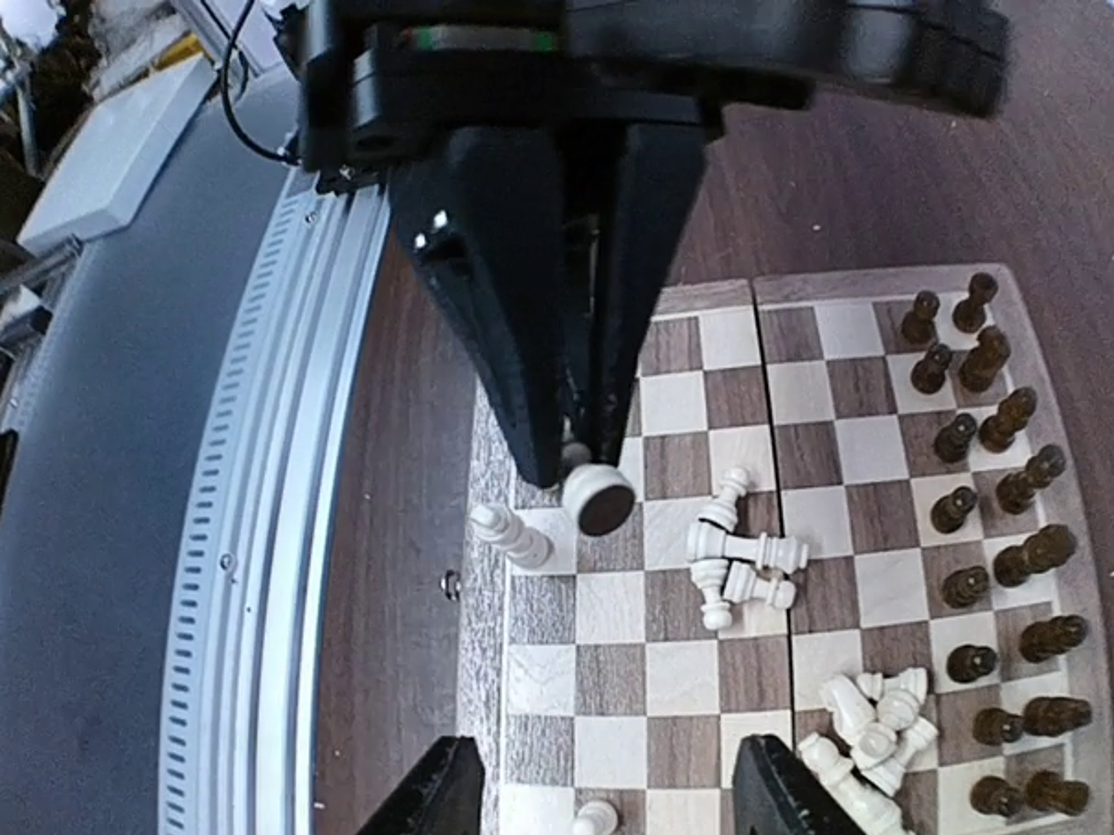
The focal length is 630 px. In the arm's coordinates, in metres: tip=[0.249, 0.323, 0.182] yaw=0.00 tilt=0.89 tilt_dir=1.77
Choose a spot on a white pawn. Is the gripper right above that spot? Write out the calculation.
White pawn: at (500, 528)
Spot straight below the gripper: (698, 737)
Gap right in the picture ≈ -0.064 m
Gap up in the picture ≈ 0.079 m
Picture right, in the arm's axes = (cos(yaw), sin(yaw)) = (cos(0.00), sin(0.00)) = (1.000, 0.000)
Picture up, in the arm's axes = (-sin(yaw), cos(yaw)) = (0.000, 1.000)
Move = gap right · picture right + gap up · picture up = -0.064 · (1.000, 0.000) + 0.079 · (0.000, 1.000) = (-0.064, 0.079) m
Goal = tip + move = (0.249, 0.323) + (-0.064, 0.079) = (0.185, 0.402) m
Length of the move = √((-0.064)² + 0.079²) = 0.102 m
Lined up (within 0.02 m)? 0.102 ≥ 0.02, so no
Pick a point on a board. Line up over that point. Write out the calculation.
Board: at (778, 377)
Spot straight below the gripper: (698, 737)
Gap right in the picture ≈ 0.047 m
Gap up in the picture ≈ 0.153 m
Picture right, in the arm's axes = (cos(yaw), sin(yaw)) = (cos(0.00), sin(0.00)) = (1.000, 0.000)
Picture up, in the arm's axes = (-sin(yaw), cos(yaw)) = (0.000, 1.000)
Move = gap right · picture right + gap up · picture up = 0.047 · (1.000, 0.000) + 0.153 · (0.000, 1.000) = (0.047, 0.153) m
Goal = tip + move = (0.249, 0.323) + (0.047, 0.153) = (0.296, 0.476) m
Length of the move = √(0.047² + 0.153²) = 0.160 m
Lined up already (within 0.02 m)? 0.160 ≥ 0.02, so no
